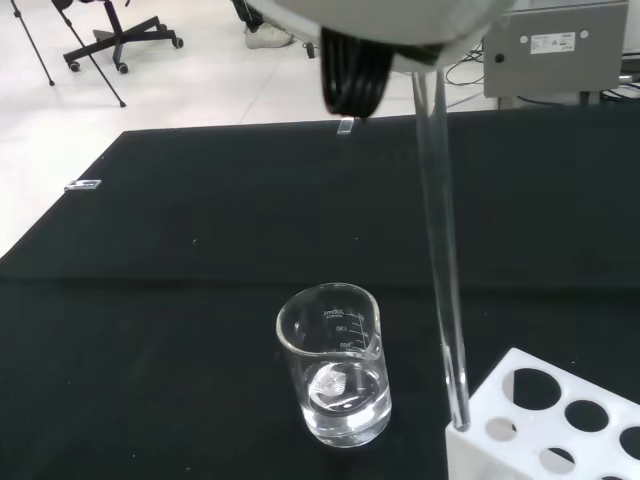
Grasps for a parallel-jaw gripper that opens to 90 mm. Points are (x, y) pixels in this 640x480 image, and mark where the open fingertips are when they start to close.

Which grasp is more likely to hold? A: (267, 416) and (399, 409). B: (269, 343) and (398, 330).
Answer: B

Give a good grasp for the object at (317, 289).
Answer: [[268, 362], [398, 333]]

